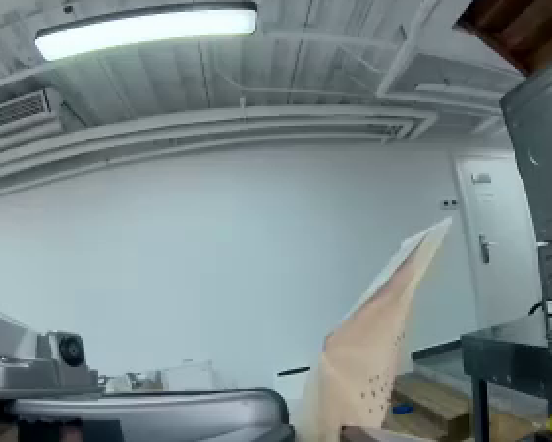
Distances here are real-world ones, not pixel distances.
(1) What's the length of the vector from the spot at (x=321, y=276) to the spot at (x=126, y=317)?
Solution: 1.66 metres
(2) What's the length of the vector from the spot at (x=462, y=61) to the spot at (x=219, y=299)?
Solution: 2.66 metres
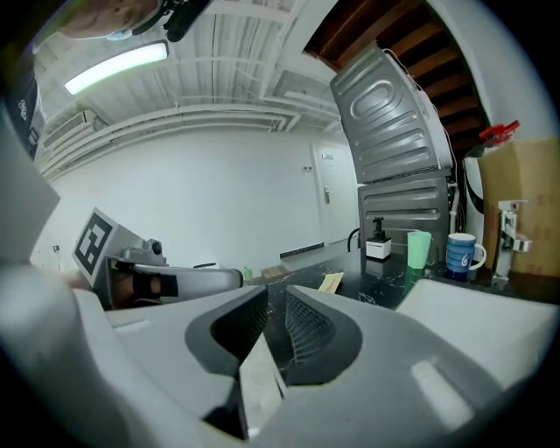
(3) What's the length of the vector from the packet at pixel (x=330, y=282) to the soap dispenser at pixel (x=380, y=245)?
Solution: 0.22 metres
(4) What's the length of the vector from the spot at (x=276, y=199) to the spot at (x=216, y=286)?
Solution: 1.98 metres
